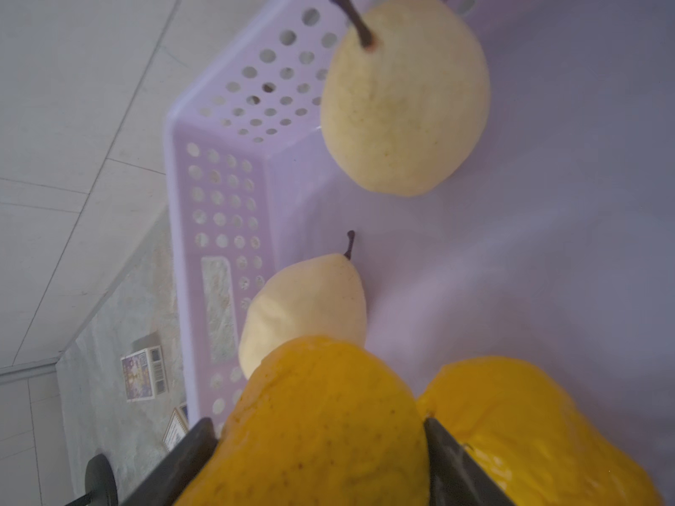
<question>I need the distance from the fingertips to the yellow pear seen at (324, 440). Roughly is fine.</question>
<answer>About 0.03 m</answer>
